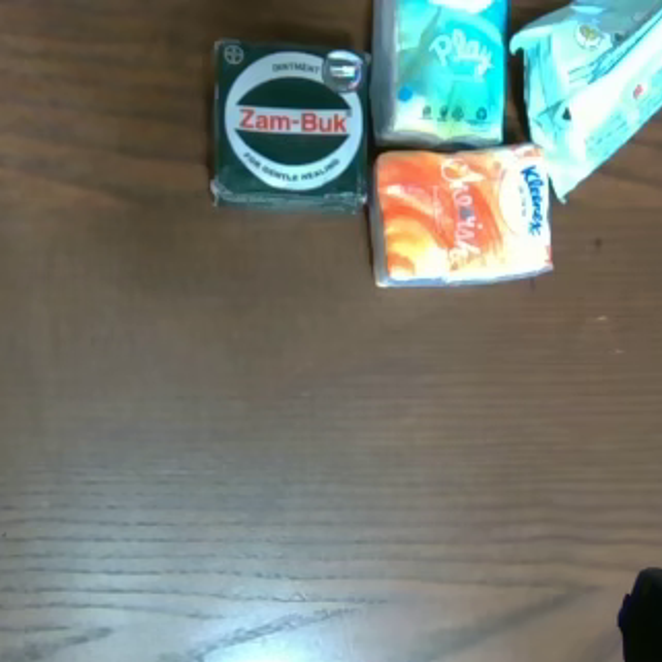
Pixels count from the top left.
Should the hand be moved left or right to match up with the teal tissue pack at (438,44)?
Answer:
Right
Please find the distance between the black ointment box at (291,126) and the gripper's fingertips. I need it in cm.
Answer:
21.9 cm
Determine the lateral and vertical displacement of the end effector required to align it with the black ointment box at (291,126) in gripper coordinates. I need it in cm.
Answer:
Left 0.1 cm, then up 4.2 cm
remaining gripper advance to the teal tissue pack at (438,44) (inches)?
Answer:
9.0 in
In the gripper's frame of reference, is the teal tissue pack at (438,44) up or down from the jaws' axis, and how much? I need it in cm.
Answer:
Up 7.3 cm
